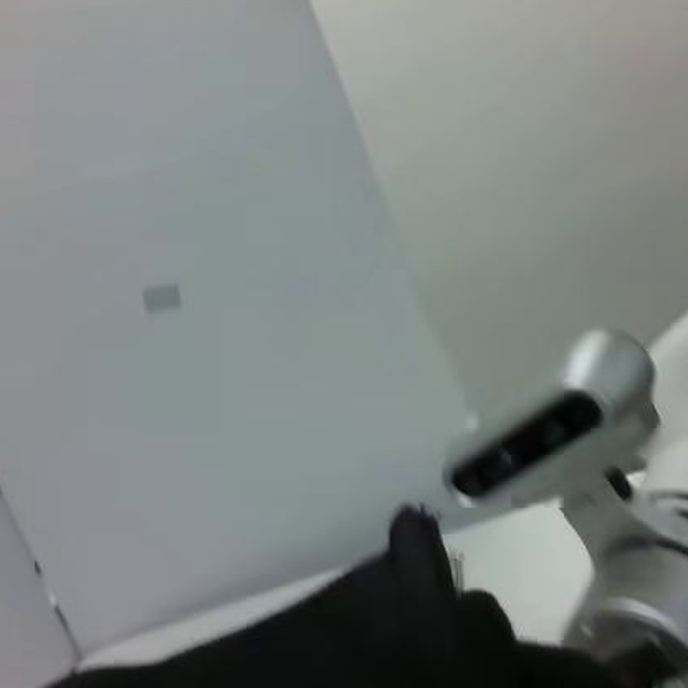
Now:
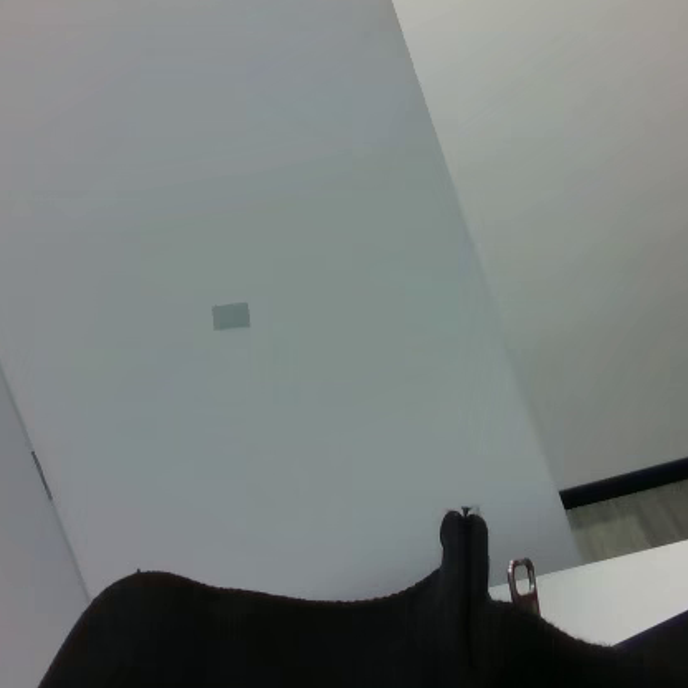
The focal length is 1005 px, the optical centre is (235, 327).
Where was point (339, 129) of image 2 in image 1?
[255, 108]
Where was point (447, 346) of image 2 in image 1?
[373, 312]
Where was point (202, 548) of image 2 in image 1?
[151, 522]
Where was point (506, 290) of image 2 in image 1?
[434, 218]
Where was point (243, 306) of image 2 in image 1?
[174, 287]
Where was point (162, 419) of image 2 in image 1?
[102, 402]
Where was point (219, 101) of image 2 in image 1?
[133, 86]
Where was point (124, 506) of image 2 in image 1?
[72, 488]
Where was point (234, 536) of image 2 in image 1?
[180, 508]
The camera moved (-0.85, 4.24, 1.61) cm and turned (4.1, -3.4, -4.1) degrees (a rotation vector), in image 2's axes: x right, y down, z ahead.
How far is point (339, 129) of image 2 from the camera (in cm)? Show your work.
Match in image 1: (255, 108)
Lens distortion: small
Without the rotation = (255, 108) rotated by (-4.1, 3.4, 4.1) degrees = (327, 186)
Parallax in y = 186 - 129 = 57 px
Pixels from centre = 186 - 327 = -141 px
Depth = (focal length * move down - pixels from centre * move ahead) / parallax = (1005 * 4.24 - (-141) * 1.61) / 57 = (4261.2 - (-227.01)) / 57 = 4488.21 / 57 = 78.7 cm
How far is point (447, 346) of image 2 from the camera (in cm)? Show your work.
Match in image 1: (373, 312)
Lens distortion: small
Without the rotation = (373, 312) rotated by (-4.1, 3.4, 4.1) degrees = (433, 396)
Parallax in y = 396 - 346 = 50 px
Pixels from centre = 396 - 327 = 69 px
Depth = (focal length * move down - pixels from centre * move ahead) / parallax = (1005 * 4.24 - 69 * 1.61) / 50 = (4261.2 - 111.09) / 50 = 4150.11 / 50 = 83.0 cm
